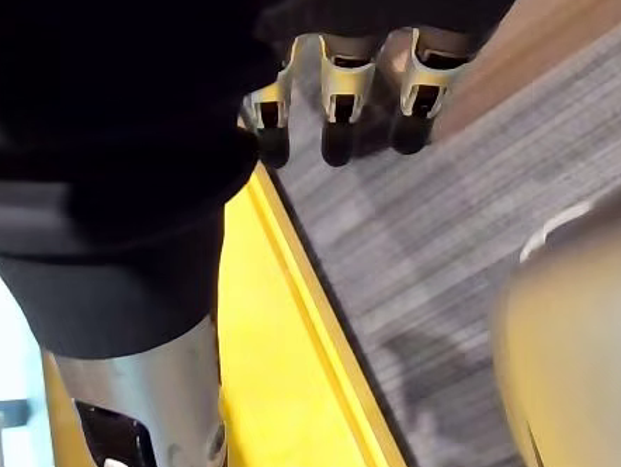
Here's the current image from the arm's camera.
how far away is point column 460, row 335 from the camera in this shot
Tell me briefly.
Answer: Looks like 589 mm.
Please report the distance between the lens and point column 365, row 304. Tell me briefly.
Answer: I'd say 661 mm.
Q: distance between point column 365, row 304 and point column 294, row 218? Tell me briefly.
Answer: Around 206 mm.
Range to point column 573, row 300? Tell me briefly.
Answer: Point column 573, row 300 sits about 109 mm away.
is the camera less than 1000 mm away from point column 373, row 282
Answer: yes
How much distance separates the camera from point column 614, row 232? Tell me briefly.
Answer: The camera is 110 mm from point column 614, row 232.
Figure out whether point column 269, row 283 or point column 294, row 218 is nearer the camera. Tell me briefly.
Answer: Closer: point column 269, row 283
